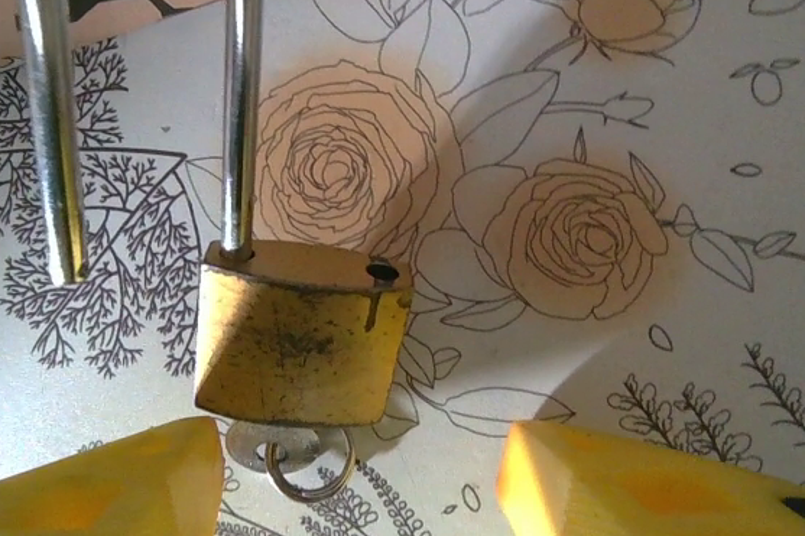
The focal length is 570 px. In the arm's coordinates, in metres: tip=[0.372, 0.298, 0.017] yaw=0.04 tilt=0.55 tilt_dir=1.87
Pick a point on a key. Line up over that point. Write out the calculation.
Key: pixel (269, 444)
Spot straight below the gripper: (373, 438)
Offset right in the picture ≈ -0.017 m
Offset up in the picture ≈ 0.000 m
Picture right, in the arm's axes = (cos(yaw), sin(yaw)) = (cos(0.04), sin(0.04)) = (0.999, 0.040)
Picture up, in the arm's axes = (-sin(yaw), cos(yaw)) = (-0.040, 0.999)
Move = offset right * picture right + offset up * picture up = -0.017 * (0.999, 0.040) + 0.000 * (-0.040, 0.999) = (-0.017, -0.001) m
Goal = tip + move = (0.372, 0.298) + (-0.017, -0.001) = (0.355, 0.297) m
Distance to move = sqrt((-0.017)^2 + (-0.001)^2) = 0.017 m
Already lined up (within 0.02 m)? 0.017 < 0.02, so yes
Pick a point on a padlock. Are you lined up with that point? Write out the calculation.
Padlock: pixel (301, 340)
Spot straight below the gripper: (373, 438)
Offset right in the picture ≈ -0.007 m
Offset up in the picture ≈ 0.018 m
Picture right, in the arm's axes = (cos(yaw), sin(yaw)) = (cos(0.04), sin(0.04)) = (0.999, 0.040)
Picture up, in the arm's axes = (-sin(yaw), cos(yaw)) = (-0.040, 0.999)
Move = offset right * picture right + offset up * picture up = -0.007 * (0.999, 0.040) + 0.018 * (-0.040, 0.999) = (-0.008, 0.018) m
Goal = tip + move = (0.372, 0.298) + (-0.008, 0.018) = (0.364, 0.316) m
Distance to move = sqrt((-0.008)^2 + 0.018^2) = 0.01970 m
Lined up (within 0.02 m)? 0.01970 < 0.02, so yes
